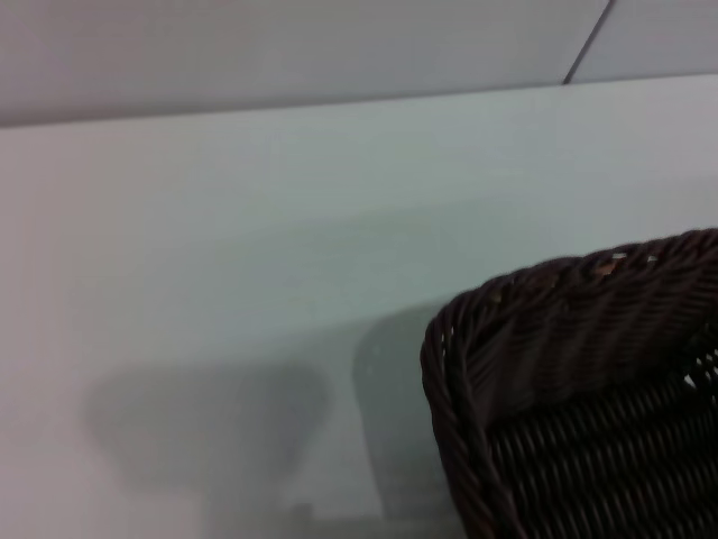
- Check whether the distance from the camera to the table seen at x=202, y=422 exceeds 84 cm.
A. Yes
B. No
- B
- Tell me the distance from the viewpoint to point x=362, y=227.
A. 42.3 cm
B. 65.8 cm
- A
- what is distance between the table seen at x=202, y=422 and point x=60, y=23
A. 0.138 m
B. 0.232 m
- B
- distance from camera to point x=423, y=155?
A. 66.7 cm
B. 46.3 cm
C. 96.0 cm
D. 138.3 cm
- B
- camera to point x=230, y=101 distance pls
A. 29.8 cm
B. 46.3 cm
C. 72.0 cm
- B
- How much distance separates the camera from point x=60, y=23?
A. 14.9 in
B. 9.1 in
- A
